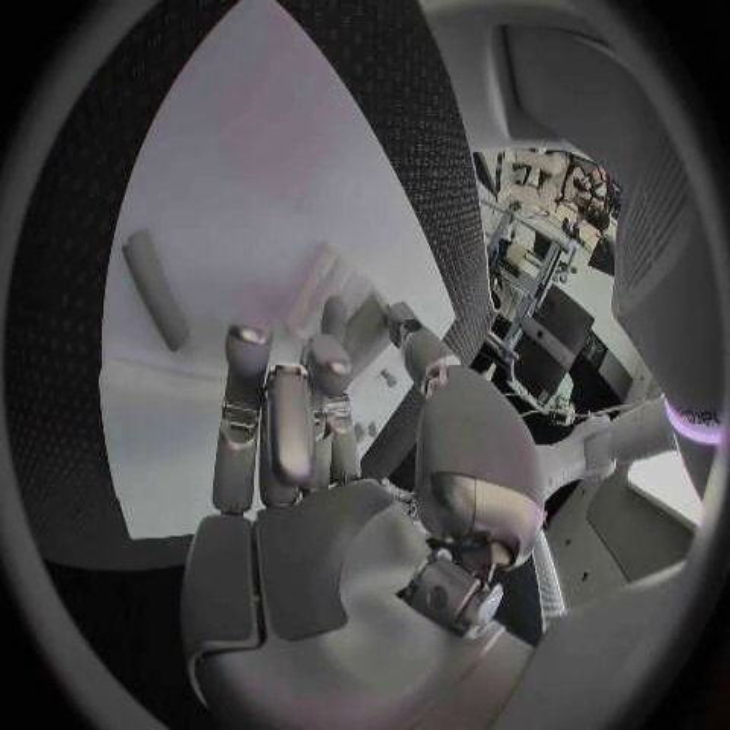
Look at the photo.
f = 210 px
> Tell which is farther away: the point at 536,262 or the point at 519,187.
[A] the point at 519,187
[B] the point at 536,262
A
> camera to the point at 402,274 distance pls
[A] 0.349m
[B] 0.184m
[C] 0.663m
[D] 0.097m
B
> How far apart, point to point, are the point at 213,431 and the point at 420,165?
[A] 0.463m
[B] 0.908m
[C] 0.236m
C
